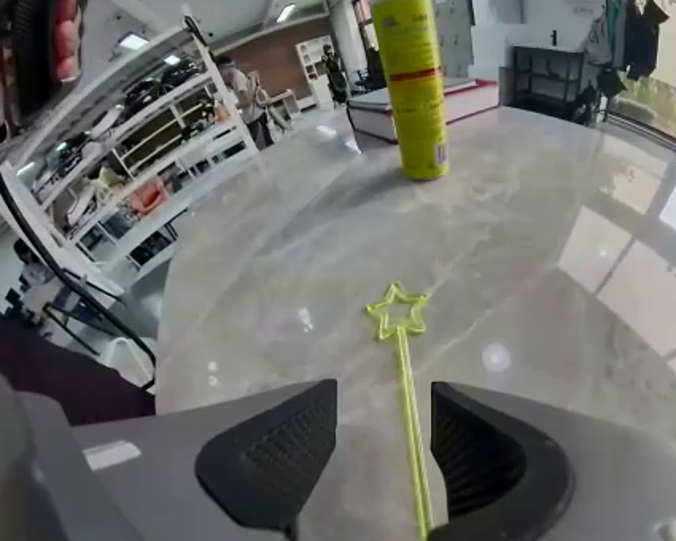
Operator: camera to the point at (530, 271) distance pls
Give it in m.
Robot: 0.142 m or so.
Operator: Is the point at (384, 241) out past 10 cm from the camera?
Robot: yes
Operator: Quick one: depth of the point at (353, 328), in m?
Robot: Roughly 0.169 m.
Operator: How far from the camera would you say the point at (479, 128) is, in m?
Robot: Close to 0.318 m.
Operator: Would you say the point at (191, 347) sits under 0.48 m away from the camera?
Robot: yes
